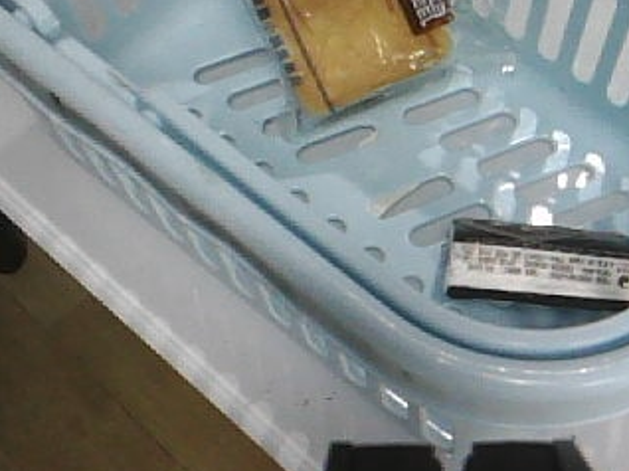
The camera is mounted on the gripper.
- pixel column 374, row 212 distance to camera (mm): 426
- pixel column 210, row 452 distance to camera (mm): 1207
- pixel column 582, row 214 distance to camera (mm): 418
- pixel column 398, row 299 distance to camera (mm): 211
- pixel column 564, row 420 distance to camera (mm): 206
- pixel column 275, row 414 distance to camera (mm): 391
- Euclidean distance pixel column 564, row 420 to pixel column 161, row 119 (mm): 118
